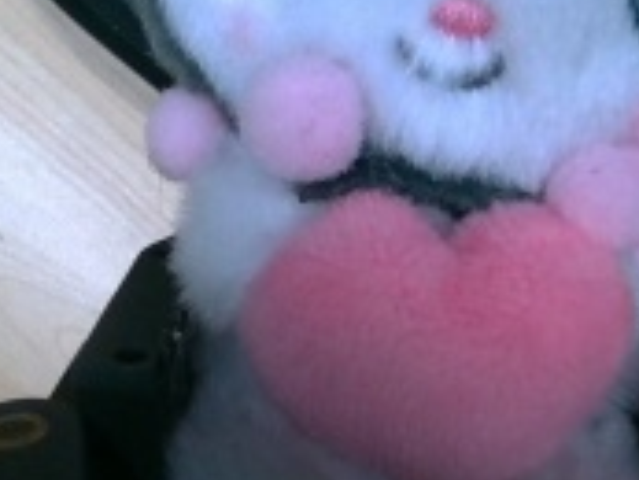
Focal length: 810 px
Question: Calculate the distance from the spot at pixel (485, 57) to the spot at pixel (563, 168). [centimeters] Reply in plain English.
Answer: Straight-line distance, the spot at pixel (485, 57) to the spot at pixel (563, 168): 1.2 cm.

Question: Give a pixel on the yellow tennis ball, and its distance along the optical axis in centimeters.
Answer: The camera can't see the yellow tennis ball from here.

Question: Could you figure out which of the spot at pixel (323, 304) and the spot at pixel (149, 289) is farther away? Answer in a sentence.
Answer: Between the spot at pixel (323, 304) and the spot at pixel (149, 289), the one lying at greater depth is the spot at pixel (149, 289).

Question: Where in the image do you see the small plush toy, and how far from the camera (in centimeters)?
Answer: (430, 193), 7.3 cm

